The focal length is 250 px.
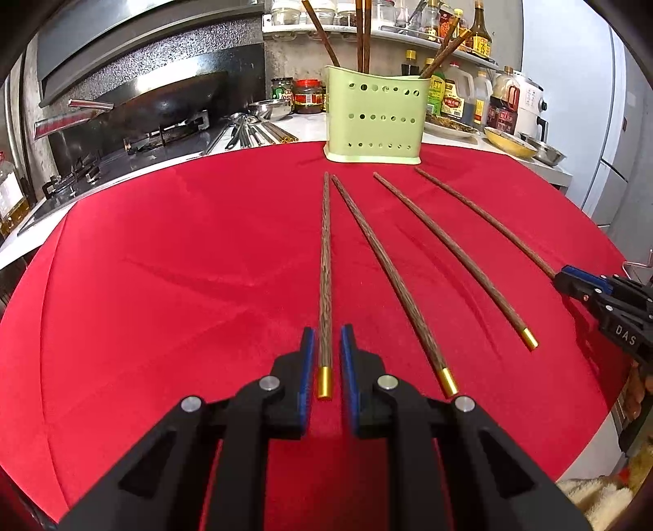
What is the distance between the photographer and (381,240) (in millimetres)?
196

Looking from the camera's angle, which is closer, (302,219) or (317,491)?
(317,491)

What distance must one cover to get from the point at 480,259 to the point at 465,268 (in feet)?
0.078

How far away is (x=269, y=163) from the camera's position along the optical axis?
0.314 metres

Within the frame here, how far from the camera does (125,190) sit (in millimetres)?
296

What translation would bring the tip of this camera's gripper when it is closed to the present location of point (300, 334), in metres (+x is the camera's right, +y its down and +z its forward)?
(-0.014, -0.002, 0.005)

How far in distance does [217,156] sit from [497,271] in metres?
0.413

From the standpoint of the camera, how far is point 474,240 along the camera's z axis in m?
0.200

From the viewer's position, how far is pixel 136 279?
163mm

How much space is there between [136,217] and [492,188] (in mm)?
474

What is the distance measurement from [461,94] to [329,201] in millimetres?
832

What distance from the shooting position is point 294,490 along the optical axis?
0.256 feet

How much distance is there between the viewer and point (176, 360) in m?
0.120

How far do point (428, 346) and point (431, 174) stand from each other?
0.263 metres

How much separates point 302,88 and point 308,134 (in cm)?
30.9

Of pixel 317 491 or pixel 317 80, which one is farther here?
pixel 317 80

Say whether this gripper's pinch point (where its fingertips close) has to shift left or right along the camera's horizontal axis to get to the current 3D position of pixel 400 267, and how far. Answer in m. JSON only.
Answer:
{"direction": "right", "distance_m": 0.053}

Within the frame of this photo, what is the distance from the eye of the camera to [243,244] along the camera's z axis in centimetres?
19.1

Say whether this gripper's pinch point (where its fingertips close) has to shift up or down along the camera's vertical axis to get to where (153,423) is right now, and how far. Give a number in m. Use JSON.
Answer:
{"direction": "down", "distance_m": 0.043}

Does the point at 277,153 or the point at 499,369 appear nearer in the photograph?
the point at 499,369

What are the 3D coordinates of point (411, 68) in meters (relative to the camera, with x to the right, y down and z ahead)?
(0.284, -0.689, 0.592)

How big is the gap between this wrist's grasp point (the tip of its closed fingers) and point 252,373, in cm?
4.3

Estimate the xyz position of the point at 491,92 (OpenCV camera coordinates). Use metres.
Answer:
(0.603, -0.666, 0.584)

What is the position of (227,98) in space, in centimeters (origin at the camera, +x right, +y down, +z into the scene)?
(-31.3, -55.9, 60.6)

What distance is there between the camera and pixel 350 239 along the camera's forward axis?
0.195 m

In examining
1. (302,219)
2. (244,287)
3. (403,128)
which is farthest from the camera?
(403,128)

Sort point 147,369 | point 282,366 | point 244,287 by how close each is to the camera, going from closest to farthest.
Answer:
point 282,366 → point 147,369 → point 244,287
